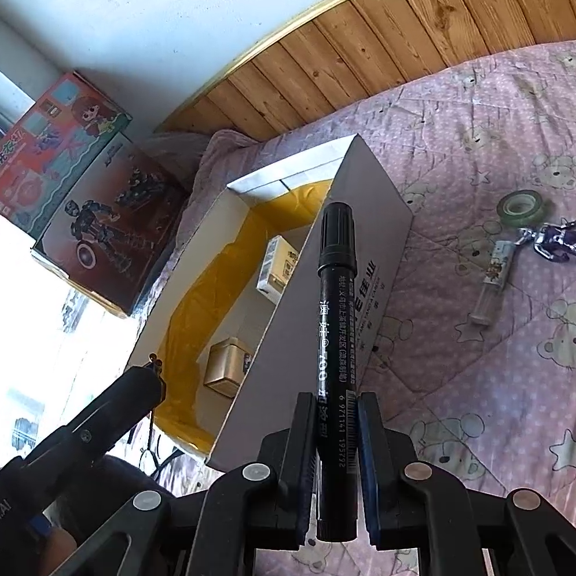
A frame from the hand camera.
Does the tape roll come after or before the image centre in a left-to-right scan?
Answer: After
Suppose a robot drags the tape roll a little to the right. Relative to the image, is that toward the centre or away from the centre?
Answer: Away from the centre
